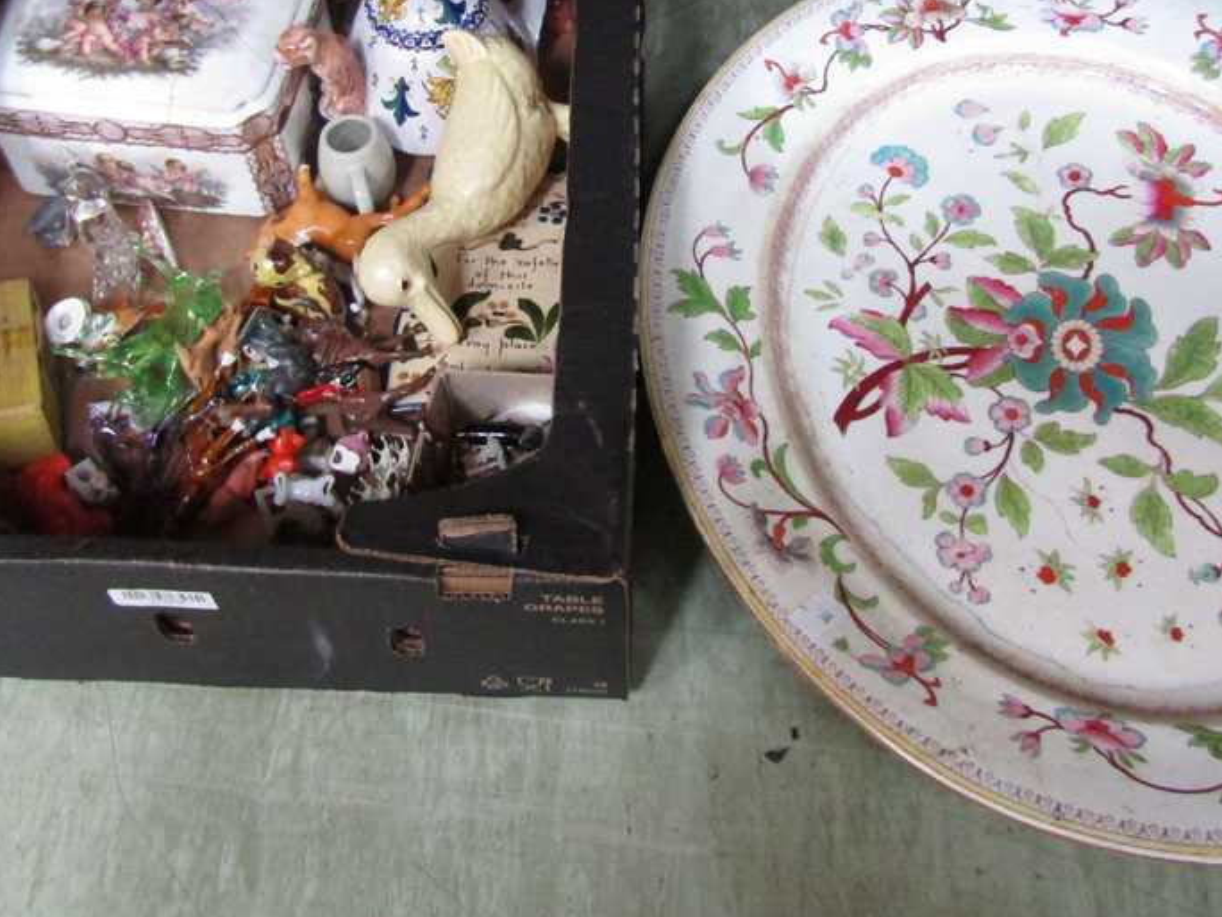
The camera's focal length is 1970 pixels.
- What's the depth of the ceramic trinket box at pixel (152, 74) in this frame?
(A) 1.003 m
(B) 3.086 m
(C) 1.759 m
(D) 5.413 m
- A
